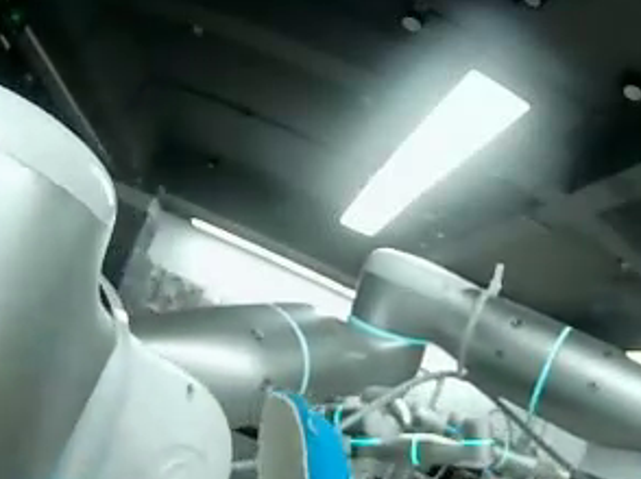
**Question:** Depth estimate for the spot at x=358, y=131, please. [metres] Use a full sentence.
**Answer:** Measured from the camera, the spot at x=358, y=131 is 3.10 m away.

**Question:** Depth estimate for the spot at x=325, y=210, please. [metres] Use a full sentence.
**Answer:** Measured from the camera, the spot at x=325, y=210 is 4.30 m away.

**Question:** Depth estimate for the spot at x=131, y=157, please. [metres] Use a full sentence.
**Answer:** Measured from the camera, the spot at x=131, y=157 is 4.30 m away.

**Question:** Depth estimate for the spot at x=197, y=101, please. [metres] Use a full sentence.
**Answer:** Measured from the camera, the spot at x=197, y=101 is 3.48 m away.

